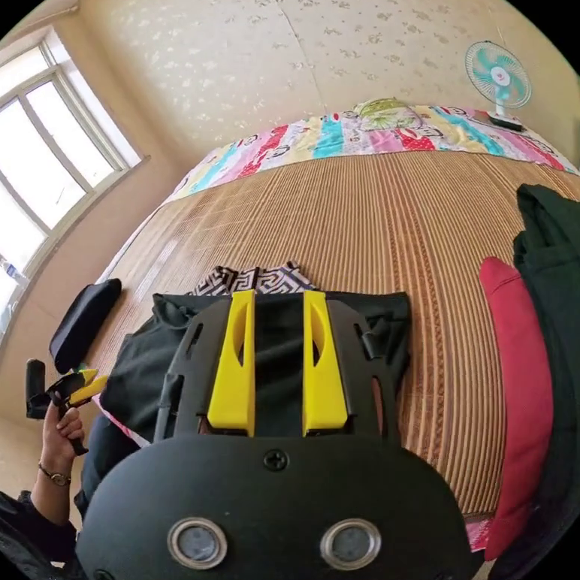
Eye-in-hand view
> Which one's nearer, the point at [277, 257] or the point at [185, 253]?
The point at [277, 257].
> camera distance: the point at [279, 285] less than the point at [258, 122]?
Yes.
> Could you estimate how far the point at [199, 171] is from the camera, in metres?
1.065 m.
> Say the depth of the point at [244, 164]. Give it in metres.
0.834 m.
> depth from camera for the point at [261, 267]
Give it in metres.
0.386 m.
